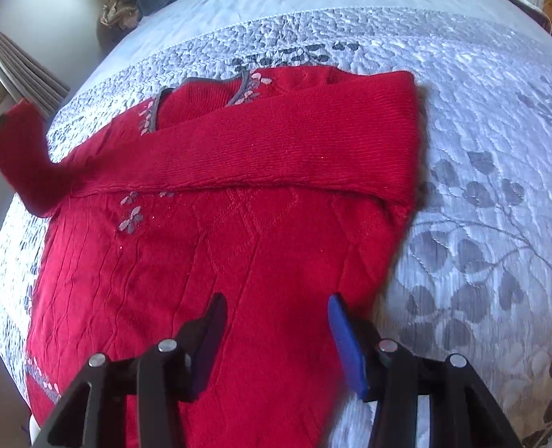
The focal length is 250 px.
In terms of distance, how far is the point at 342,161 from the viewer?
0.175m

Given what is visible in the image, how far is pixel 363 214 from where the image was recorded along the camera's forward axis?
6.14 inches

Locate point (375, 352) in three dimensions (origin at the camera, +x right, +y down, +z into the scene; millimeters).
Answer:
(34, 44, 71)

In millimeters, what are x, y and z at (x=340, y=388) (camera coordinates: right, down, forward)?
(37, 92, 113)

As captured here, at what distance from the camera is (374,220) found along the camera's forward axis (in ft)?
0.497

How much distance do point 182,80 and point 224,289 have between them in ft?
1.182

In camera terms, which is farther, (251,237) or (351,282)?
(251,237)

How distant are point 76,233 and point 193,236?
19.8 cm

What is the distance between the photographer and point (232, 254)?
0.172 m

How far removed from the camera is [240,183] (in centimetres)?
19.4

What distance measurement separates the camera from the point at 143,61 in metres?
0.459

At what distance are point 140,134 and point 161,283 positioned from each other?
0.239 metres

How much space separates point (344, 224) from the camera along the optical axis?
0.157 meters

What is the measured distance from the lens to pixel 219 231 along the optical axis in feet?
0.604

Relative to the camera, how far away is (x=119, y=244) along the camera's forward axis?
0.682 feet

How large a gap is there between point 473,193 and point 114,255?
31.3 cm

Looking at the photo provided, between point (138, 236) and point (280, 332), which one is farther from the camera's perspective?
point (138, 236)

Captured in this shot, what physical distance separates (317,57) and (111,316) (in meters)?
0.374

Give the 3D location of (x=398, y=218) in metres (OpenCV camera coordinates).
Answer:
(0.080, -0.005, 0.147)

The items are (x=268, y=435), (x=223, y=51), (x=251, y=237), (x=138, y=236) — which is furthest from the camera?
(x=223, y=51)

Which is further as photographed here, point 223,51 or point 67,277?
point 223,51

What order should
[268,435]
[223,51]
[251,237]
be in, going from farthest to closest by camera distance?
[223,51] > [251,237] > [268,435]

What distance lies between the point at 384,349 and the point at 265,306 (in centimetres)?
8.9
